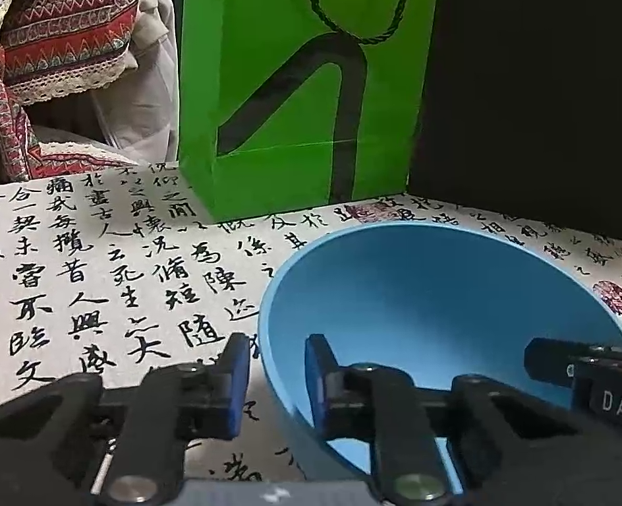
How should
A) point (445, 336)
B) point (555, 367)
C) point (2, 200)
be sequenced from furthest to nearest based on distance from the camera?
1. point (2, 200)
2. point (445, 336)
3. point (555, 367)

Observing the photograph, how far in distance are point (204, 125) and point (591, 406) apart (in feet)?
0.980

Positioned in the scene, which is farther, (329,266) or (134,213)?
(134,213)

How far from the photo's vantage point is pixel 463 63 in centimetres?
36.3

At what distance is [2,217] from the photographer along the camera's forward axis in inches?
12.85

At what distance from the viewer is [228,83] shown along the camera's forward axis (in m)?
0.306

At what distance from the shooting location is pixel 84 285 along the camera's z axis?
0.913 feet

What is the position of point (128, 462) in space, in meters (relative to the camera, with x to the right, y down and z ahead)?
(-0.027, 0.032, 0.066)

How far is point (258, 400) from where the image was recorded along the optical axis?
227 mm

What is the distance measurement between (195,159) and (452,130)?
21.4 centimetres

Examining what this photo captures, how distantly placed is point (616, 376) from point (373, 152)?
29.7 centimetres

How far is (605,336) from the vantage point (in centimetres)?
18.6

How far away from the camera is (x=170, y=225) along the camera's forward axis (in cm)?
34.4

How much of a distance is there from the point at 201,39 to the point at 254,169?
0.102m

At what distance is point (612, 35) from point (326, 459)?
0.389 meters

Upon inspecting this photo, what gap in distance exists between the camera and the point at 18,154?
1.810ft

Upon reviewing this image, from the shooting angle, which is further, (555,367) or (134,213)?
(134,213)

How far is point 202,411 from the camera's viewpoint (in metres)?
0.096

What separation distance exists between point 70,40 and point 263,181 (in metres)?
0.578

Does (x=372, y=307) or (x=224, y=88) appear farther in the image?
(x=224, y=88)

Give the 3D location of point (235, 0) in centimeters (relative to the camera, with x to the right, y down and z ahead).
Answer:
(-4.5, -15.6, 27.5)

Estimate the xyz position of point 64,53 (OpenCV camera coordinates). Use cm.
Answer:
(-40.9, -33.0, 69.9)

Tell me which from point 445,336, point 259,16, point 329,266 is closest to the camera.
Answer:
point 329,266
